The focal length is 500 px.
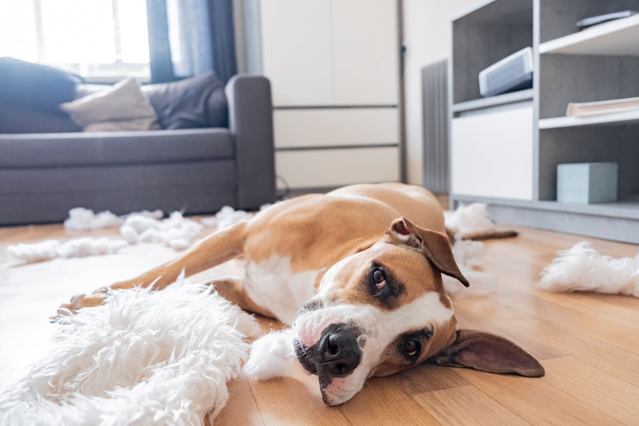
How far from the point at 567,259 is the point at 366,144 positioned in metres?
3.74

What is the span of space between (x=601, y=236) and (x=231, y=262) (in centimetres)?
172

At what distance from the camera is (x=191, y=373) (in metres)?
0.87

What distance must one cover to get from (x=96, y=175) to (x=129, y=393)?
10.6 feet

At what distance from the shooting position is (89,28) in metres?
5.45

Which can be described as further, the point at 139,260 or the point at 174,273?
the point at 139,260

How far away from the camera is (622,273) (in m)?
1.55

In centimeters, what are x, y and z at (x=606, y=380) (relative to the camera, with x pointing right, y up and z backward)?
(56, -33, -97)

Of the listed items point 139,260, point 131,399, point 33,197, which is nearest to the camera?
point 131,399

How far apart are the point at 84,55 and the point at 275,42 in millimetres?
2213

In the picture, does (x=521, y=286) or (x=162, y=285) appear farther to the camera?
(x=521, y=286)

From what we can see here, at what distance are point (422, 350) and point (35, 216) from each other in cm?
346

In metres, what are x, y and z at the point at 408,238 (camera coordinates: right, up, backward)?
(0.21, -0.06, -1.15)

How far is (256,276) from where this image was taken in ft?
4.36

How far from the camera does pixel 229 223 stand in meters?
3.01

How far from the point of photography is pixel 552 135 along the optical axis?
2.60 metres

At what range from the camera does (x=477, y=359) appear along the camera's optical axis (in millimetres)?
1045

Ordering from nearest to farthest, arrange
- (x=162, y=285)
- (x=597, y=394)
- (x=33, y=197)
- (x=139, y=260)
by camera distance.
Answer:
1. (x=597, y=394)
2. (x=162, y=285)
3. (x=139, y=260)
4. (x=33, y=197)

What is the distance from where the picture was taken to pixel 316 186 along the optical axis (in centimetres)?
513

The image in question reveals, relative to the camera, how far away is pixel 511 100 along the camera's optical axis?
110 inches

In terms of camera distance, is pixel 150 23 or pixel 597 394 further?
pixel 150 23

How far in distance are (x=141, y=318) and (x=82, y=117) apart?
369 centimetres

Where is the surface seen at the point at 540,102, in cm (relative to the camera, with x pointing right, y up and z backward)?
(114, 57, -257)
